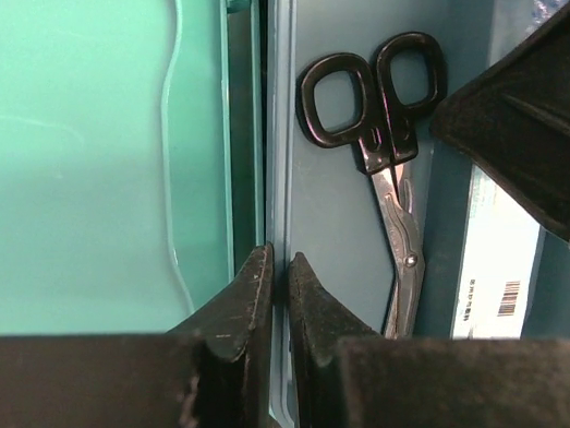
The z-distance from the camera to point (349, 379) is 3.2 centimetres.
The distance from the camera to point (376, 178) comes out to 17.8 centimetres.
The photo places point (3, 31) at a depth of 16.9 centimetres.
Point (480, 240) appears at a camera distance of 17.1 centimetres.
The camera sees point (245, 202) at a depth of 17.8 centimetres.
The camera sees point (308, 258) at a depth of 18.4 centimetres.
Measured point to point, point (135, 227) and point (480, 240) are 14.7 centimetres apart.
